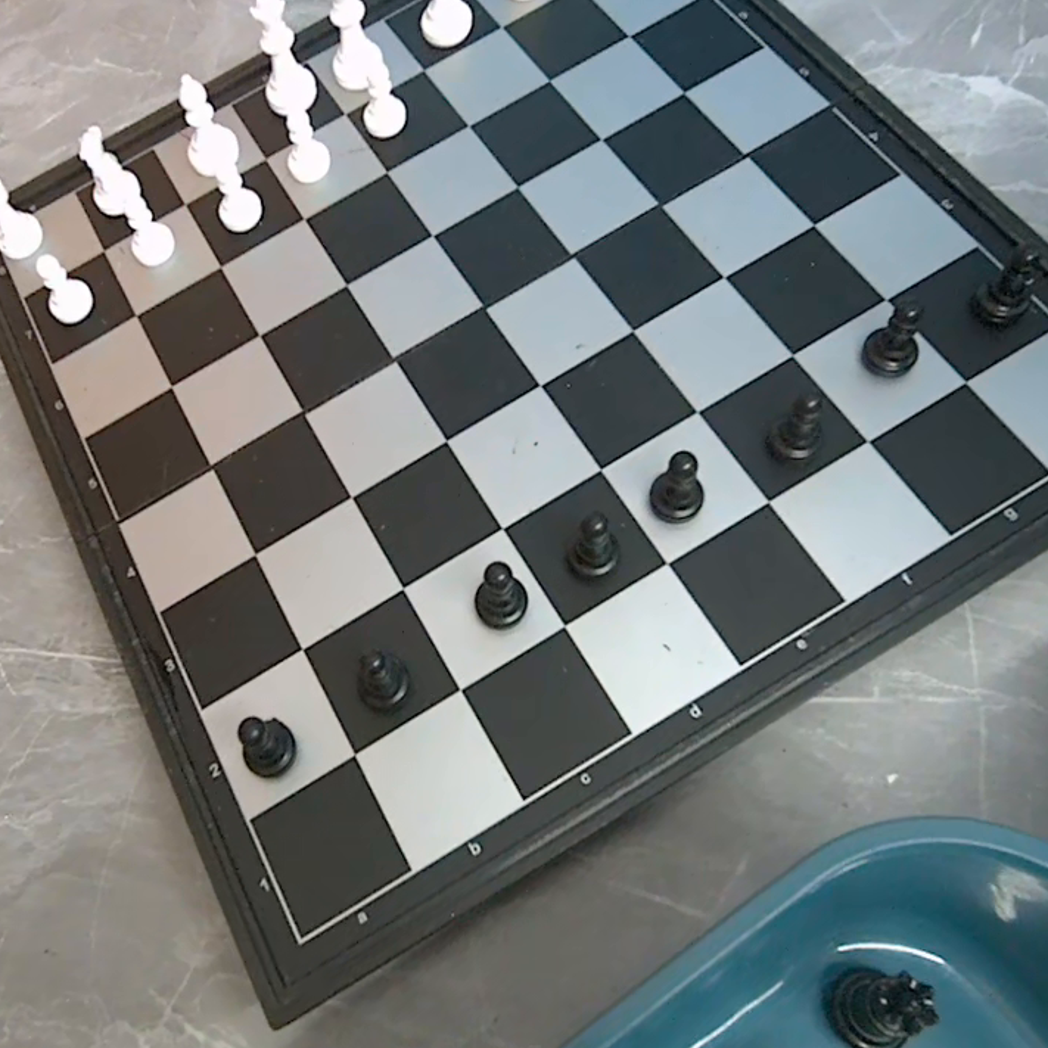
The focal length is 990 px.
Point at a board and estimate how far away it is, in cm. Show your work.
Position in the image: (559, 285)
Edges: (113, 629), (916, 127)
Size in pixels = sqrt((916 - 113)^2 + (629 - 127)^2) = 947 px
Physical size ≈ 31.4 cm
Depth = focal length * physical size / size in pixels = 990 * 31.4 / 947 = 32.8 cm
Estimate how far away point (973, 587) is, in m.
0.279
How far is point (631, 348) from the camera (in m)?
0.327
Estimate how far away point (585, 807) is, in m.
0.273
